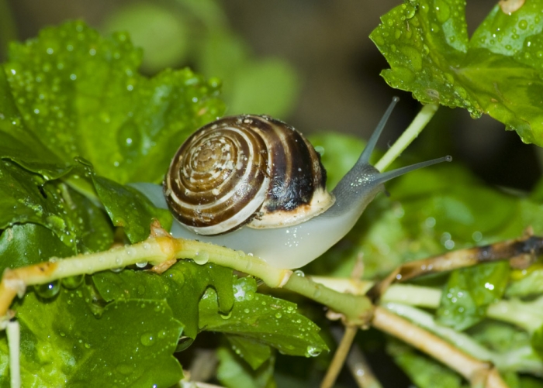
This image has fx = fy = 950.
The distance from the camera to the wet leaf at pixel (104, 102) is 0.130 meters.
